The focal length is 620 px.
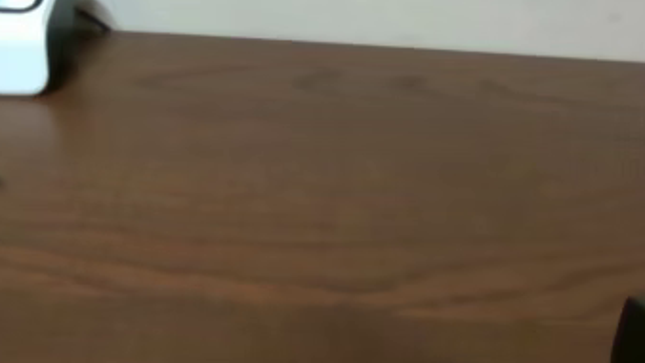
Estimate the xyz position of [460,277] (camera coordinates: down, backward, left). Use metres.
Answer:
(0.053, -0.353, -0.076)

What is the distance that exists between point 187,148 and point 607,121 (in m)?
0.339

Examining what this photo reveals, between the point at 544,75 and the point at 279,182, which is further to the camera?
the point at 544,75

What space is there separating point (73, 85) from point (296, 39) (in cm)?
22.1

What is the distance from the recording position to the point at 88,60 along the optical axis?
54.3 cm

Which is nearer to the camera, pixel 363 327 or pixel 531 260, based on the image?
pixel 363 327

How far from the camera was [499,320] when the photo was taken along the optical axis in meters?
0.330

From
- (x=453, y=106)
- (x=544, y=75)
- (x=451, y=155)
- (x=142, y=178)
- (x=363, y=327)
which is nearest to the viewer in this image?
(x=363, y=327)

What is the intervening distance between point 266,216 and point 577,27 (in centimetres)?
40.5

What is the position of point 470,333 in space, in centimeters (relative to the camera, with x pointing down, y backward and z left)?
(7.5, -32.1, -7.4)

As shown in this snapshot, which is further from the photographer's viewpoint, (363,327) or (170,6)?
(170,6)

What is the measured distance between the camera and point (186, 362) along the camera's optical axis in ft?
0.959

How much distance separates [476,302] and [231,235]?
0.463 feet

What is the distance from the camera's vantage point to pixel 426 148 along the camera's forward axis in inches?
18.16

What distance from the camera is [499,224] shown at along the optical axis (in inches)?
15.54

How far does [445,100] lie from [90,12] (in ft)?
1.154

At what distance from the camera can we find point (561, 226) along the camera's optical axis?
398mm

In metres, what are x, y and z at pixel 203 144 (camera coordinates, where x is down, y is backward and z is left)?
(-0.027, -0.444, 0.087)

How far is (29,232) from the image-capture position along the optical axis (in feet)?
1.164

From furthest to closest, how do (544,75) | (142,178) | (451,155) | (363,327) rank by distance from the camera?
1. (544,75)
2. (451,155)
3. (142,178)
4. (363,327)

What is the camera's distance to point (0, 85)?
18.46 inches

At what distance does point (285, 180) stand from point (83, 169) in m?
0.137

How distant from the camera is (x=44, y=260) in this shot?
0.337 m
